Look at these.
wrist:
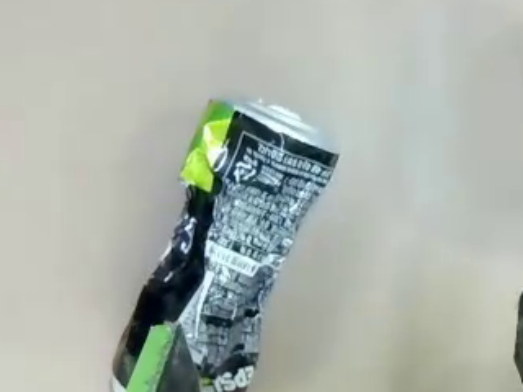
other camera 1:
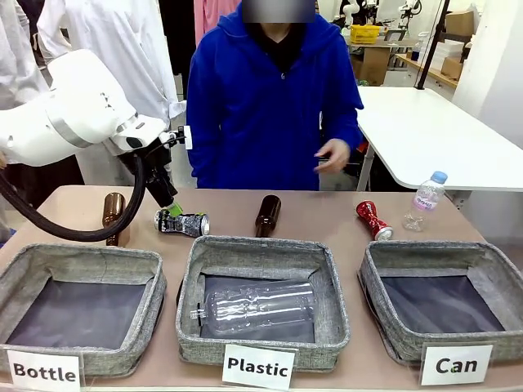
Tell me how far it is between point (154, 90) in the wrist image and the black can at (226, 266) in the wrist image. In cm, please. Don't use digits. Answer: Nine centimetres
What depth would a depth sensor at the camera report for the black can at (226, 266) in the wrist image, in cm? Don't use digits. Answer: Twenty-two centimetres
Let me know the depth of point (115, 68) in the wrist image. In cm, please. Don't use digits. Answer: Twenty-seven centimetres
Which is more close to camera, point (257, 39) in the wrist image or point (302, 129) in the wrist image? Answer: Point (302, 129) in the wrist image
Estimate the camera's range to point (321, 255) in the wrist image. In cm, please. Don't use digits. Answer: Twenty-six centimetres
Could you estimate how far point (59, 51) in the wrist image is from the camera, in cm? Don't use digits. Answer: Twenty-seven centimetres
